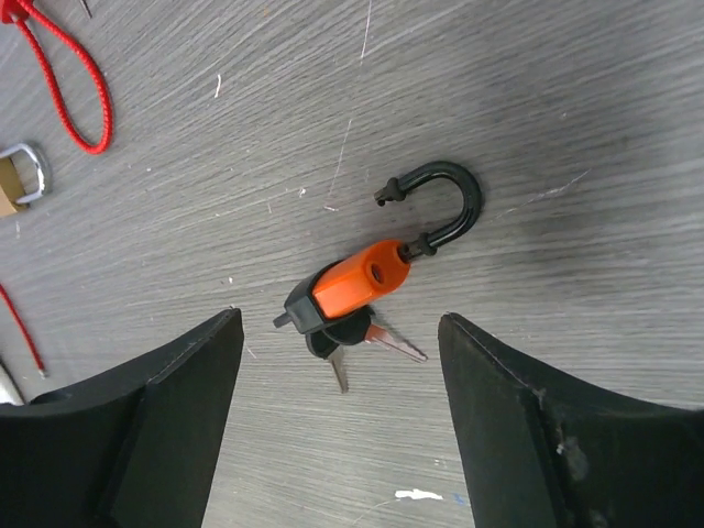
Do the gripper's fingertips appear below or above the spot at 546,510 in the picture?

Above

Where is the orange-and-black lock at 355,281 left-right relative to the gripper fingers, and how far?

0.6 centimetres to the right

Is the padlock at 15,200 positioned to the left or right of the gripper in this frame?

Left

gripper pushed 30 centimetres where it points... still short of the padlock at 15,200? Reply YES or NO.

NO

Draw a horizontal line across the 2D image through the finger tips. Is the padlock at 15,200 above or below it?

Above

